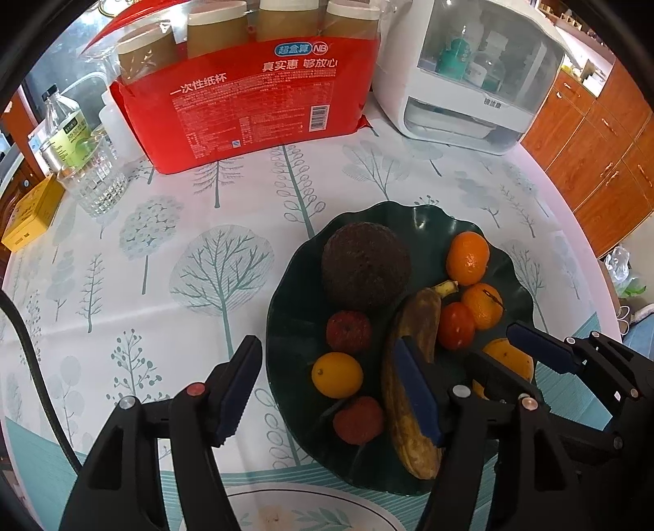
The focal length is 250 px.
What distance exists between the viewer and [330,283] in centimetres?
16.4

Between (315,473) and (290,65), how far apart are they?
1.142 ft

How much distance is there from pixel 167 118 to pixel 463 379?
14.20 inches

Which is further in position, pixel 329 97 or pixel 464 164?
pixel 464 164

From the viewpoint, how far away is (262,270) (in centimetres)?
20.8

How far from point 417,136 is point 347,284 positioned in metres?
0.28

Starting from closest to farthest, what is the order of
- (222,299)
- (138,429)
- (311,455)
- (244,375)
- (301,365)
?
(138,429) < (244,375) < (311,455) < (301,365) < (222,299)

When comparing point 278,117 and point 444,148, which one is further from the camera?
point 444,148

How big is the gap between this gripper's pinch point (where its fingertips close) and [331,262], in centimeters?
5.3

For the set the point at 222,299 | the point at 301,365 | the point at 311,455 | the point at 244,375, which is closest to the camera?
the point at 244,375

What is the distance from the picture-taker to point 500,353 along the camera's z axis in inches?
5.68

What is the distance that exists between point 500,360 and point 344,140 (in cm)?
29.8

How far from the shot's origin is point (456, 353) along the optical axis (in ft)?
0.59

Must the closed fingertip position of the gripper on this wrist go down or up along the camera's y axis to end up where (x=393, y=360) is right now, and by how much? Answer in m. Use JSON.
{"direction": "down", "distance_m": 0.019}

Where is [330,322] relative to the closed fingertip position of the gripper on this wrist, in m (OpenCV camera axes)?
(0.004, -0.004, 0.037)

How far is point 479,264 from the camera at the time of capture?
7.05 inches

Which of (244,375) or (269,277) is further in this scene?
(269,277)

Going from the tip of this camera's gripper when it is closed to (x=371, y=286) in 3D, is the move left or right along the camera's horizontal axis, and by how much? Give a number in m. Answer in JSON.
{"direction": "right", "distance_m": 0.029}

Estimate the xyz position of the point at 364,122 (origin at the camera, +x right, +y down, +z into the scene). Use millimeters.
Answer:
(56, -224, 313)

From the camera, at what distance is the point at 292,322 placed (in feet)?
0.56

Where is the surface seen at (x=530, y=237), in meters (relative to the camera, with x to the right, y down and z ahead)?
(0.277, -0.053, 0.253)

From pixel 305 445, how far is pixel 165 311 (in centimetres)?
15.6

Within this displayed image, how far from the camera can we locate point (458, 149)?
0.32 meters

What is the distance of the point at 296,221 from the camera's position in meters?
0.23

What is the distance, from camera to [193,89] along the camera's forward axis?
6.27 inches

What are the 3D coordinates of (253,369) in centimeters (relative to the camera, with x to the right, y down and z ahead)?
(-3.1, 4.0, 10.1)

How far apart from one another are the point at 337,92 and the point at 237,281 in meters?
0.23
